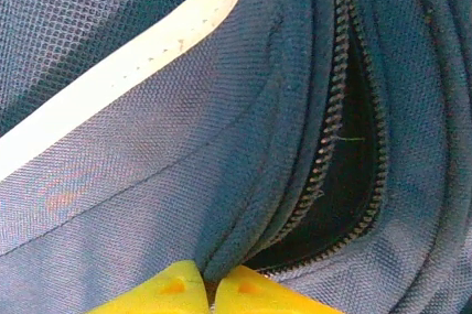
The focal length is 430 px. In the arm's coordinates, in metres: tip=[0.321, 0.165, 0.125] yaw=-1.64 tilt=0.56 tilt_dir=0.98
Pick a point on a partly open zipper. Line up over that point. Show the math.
Partly open zipper: at (347, 180)
Where the gripper would land: (245, 255)
Offset right in the image ~ 0.022 m
Offset up in the image ~ 0.020 m
Image right, in the arm's axes = (cos(yaw), sin(yaw)) = (cos(-1.64), sin(-1.64)) = (-0.069, -0.998)
Image up, in the arm's axes = (-sin(yaw), cos(yaw)) = (0.998, -0.069)
Move = offset right * image right + offset up * image up = 0.022 * (-0.069, -0.998) + 0.020 * (0.998, -0.069) = (0.018, -0.023) m
Target = tip + move = (0.321, 0.165) + (0.018, -0.023) = (0.339, 0.142) m
Length of the move = sqrt(0.018**2 + (-0.023)**2) = 0.029 m
Already lined up (within 0.02 m)? 0.029 >= 0.02, so no
